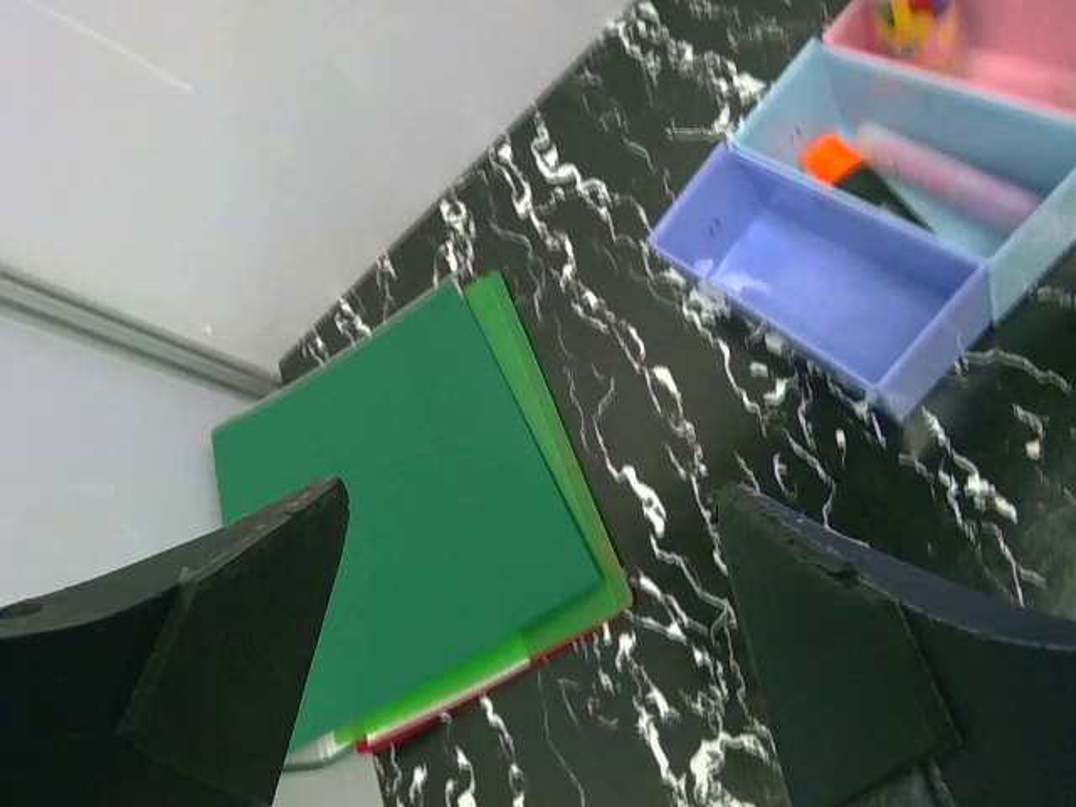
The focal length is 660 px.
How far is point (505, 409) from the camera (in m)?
0.51
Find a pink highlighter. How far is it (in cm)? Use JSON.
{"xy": [999, 202], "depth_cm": 34.6}
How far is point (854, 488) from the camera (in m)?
0.36
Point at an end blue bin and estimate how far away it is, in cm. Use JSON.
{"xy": [883, 303], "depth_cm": 38.3}
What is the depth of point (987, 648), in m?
0.06
